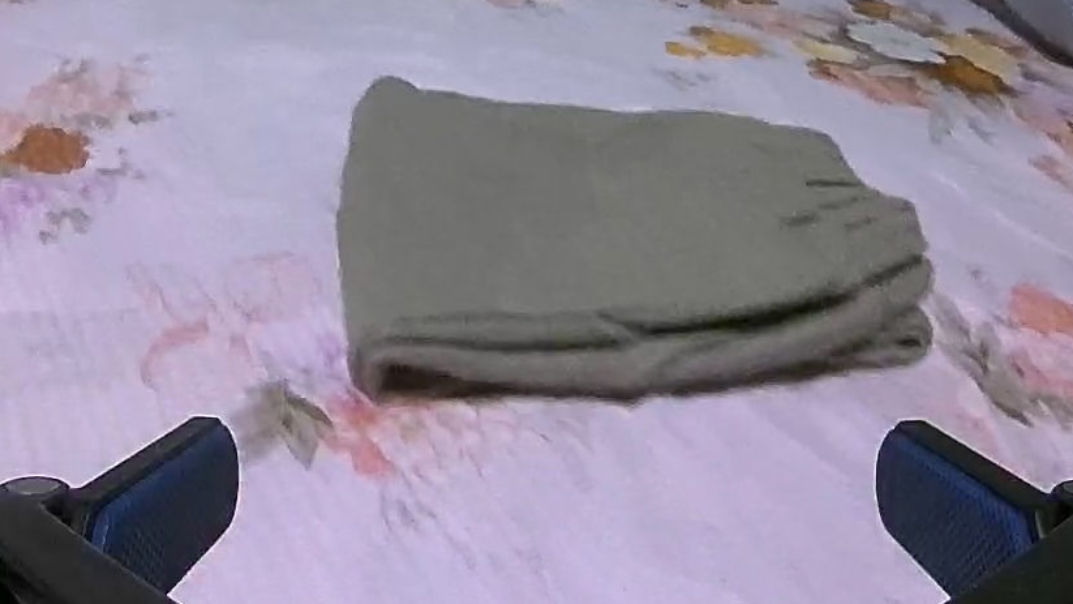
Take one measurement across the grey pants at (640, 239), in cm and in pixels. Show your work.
Physical span: about 29.0 cm
Opposite edges: (338, 238), (926, 241)
Span in pixels = sqrt((926 - 338)^2 + (241 - 238)^2) = 588 px
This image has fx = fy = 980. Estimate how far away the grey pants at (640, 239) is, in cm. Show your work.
Distance = focal length * physical span / span in pixels = 980 * 29.0 / 588 = 48.3 cm
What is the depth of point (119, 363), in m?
0.38
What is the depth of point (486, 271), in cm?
42.0
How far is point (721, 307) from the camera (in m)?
0.42
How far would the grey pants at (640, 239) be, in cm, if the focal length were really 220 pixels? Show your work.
Distance = focal length * physical span / span in pixels = 220 * 29.0 / 588 = 10.9 cm
